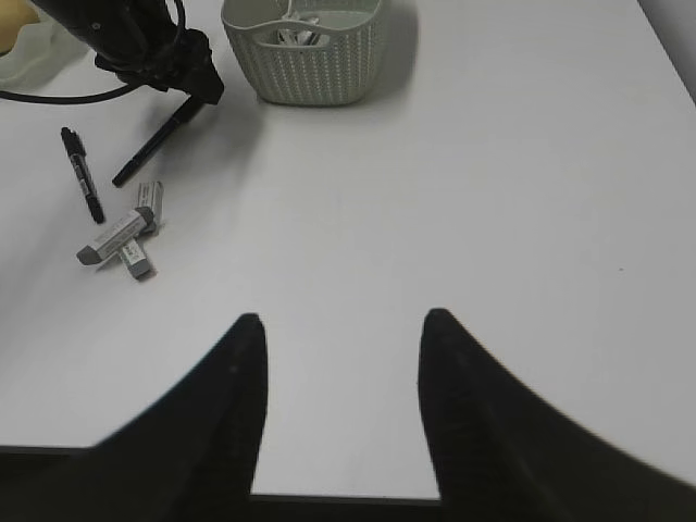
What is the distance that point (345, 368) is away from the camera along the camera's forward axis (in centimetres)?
36.4

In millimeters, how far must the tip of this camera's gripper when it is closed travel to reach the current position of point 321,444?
237

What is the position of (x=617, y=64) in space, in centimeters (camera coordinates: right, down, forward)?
(26.7, -17.6, 54.0)

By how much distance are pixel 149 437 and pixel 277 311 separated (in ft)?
1.064

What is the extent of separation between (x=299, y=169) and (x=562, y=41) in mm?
320

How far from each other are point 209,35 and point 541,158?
0.406 m

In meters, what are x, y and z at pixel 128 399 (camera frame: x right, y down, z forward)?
(-0.149, 0.107, 0.363)

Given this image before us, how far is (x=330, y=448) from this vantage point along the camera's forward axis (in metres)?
0.332

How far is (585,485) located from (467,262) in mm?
354

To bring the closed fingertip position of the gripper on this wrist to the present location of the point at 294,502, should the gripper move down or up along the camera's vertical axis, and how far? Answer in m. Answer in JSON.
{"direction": "down", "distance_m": 0.132}

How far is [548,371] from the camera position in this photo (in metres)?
0.352

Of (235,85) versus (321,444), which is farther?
(235,85)

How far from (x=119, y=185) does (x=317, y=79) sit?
0.205 m

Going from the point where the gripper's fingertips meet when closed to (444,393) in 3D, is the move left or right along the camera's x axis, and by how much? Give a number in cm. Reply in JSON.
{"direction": "right", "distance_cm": 1.9}

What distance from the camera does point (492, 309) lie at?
1.255 ft

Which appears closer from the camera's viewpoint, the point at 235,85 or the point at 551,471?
the point at 551,471

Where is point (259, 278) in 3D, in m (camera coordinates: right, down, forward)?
(-0.071, 0.030, 0.415)

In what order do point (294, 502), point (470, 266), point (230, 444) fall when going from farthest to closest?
point (470, 266), point (294, 502), point (230, 444)

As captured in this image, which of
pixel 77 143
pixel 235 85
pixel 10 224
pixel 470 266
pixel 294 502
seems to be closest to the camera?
pixel 294 502

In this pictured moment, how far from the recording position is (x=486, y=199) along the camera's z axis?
1.465 ft

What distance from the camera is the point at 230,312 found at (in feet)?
1.304

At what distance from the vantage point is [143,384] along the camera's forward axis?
14.51 inches

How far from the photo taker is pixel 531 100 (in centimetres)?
51.8

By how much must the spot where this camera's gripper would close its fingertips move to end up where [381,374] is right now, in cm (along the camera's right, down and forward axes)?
(2.2, 6.4, 23.8)

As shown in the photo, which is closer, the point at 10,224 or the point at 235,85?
the point at 10,224

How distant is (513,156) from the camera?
1.558 ft

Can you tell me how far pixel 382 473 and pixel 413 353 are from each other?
80 mm
